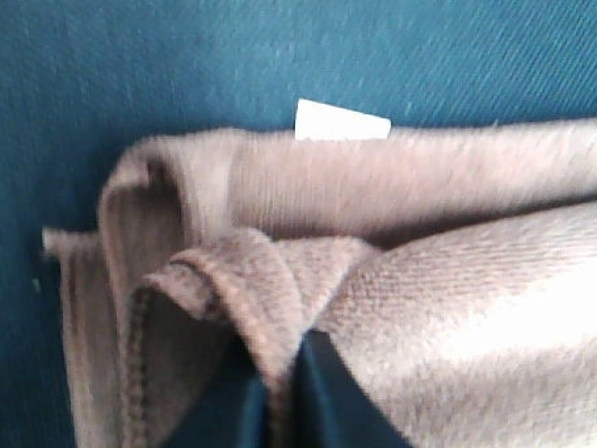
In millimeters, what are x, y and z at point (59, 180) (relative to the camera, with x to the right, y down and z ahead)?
(-54, -10, 144)

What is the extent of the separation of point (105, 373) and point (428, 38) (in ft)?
0.393

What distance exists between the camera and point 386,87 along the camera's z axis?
173 mm

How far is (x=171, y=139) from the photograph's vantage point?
14.7 cm

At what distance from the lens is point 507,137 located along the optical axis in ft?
0.580

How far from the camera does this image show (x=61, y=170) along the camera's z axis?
14.4 centimetres

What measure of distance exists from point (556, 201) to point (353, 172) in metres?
0.060

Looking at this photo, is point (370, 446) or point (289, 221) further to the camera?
point (289, 221)

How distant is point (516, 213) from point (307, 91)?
2.57 inches

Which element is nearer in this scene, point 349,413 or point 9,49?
point 349,413

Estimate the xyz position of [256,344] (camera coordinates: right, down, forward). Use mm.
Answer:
(-7, 19, 102)

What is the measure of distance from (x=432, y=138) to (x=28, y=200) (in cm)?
10.1

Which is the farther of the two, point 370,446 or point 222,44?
point 222,44

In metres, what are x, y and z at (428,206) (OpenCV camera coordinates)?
(0.034, -0.004, 0.169)

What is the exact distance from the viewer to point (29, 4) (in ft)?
0.469

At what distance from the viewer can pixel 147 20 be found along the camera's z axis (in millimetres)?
152

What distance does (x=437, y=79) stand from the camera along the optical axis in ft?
0.587

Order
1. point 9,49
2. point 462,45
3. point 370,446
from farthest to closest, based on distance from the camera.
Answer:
1. point 462,45
2. point 9,49
3. point 370,446

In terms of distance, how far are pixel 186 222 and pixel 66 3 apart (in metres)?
0.057

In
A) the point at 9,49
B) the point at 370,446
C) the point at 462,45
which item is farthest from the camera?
the point at 462,45

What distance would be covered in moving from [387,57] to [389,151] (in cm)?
2.7

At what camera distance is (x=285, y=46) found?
6.44 inches

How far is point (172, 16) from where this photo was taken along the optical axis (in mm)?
154
